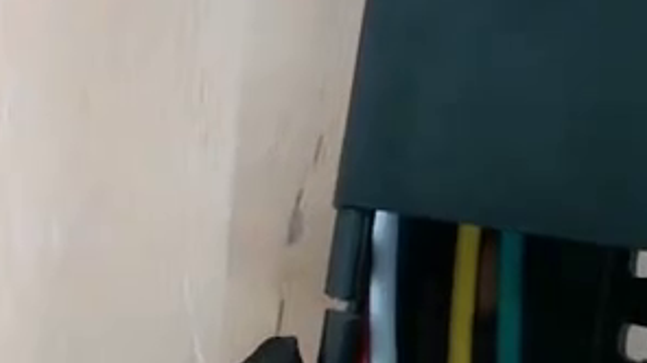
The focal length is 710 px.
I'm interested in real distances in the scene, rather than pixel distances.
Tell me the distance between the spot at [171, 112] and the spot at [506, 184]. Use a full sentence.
The estimated distance from the spot at [506, 184] to the spot at [171, 112] is 81 mm.

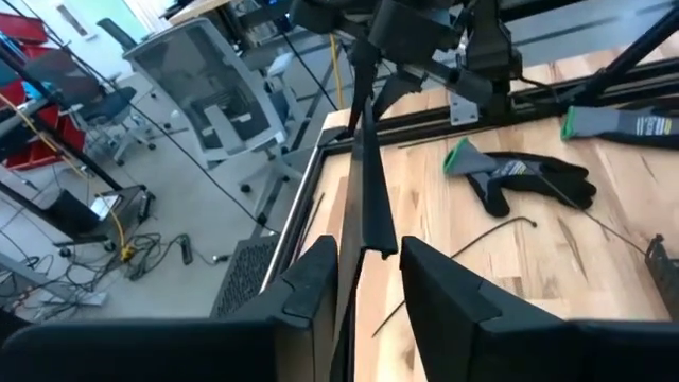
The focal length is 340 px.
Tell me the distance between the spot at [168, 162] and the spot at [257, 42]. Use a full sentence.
The estimated distance from the spot at [257, 42] to the spot at [168, 162] is 1424 mm.

